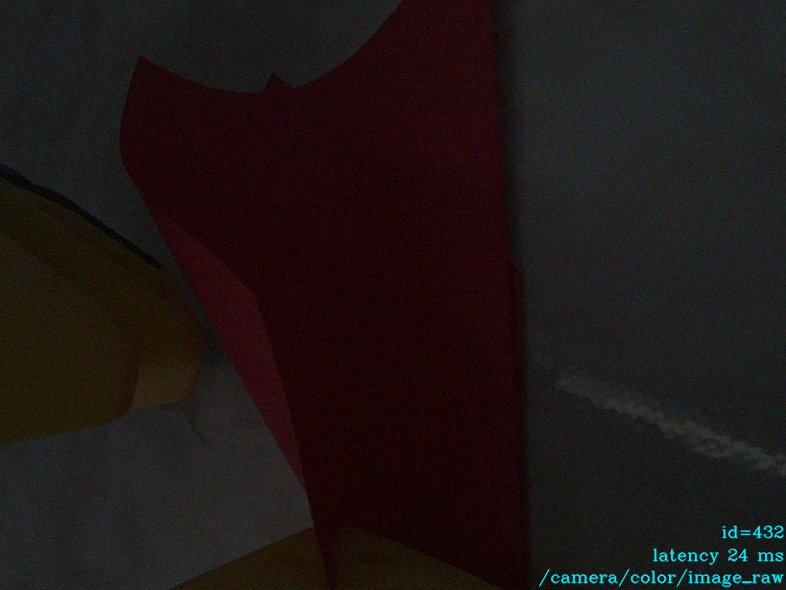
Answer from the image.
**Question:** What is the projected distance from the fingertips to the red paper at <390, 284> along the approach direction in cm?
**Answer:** 2.6 centimeters

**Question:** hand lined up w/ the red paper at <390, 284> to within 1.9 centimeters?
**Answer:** No

